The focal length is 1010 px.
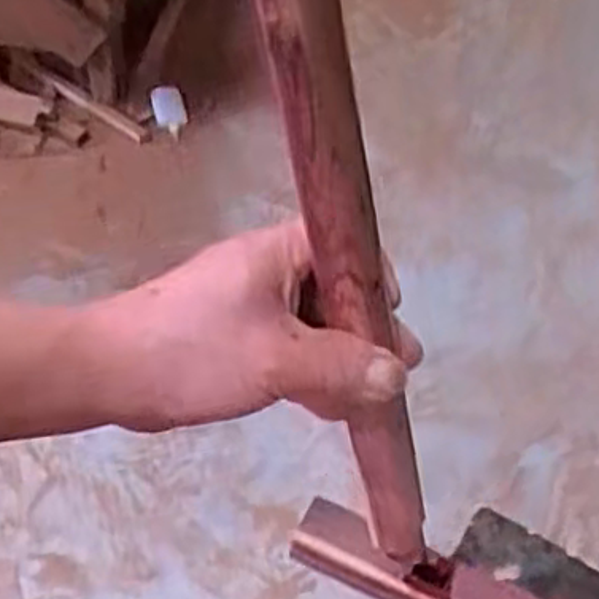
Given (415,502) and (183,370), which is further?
(415,502)

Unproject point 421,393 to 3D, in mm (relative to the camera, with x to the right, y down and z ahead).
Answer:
(175, 136, 1462)

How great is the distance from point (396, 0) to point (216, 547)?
1054mm

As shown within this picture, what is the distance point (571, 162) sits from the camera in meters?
1.725

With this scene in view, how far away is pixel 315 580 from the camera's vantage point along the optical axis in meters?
1.303

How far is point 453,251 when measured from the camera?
163.5 centimetres

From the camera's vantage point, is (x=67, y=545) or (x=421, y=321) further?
(x=421, y=321)

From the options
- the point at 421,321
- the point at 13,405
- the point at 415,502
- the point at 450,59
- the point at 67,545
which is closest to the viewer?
the point at 13,405

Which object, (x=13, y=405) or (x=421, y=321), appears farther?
(x=421, y=321)

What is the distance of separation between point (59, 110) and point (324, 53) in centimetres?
138.9

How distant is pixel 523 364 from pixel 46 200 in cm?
81.1

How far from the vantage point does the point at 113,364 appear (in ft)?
1.211

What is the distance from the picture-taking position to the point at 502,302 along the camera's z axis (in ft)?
5.214

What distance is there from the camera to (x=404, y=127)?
174.3 cm

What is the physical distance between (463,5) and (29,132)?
794mm

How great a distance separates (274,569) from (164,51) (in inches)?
34.92

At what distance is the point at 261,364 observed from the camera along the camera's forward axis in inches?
15.07

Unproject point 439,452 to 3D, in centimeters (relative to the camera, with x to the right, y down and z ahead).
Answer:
(19.5, 21.4, 141.6)

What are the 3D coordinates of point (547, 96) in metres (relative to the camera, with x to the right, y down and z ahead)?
(0.414, -0.336, 1.780)

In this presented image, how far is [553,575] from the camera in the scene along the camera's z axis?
57.1 centimetres

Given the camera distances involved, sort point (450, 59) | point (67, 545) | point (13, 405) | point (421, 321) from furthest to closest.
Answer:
point (450, 59)
point (421, 321)
point (67, 545)
point (13, 405)

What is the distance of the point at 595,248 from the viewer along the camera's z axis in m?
1.659

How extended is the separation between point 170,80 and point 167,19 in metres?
0.152
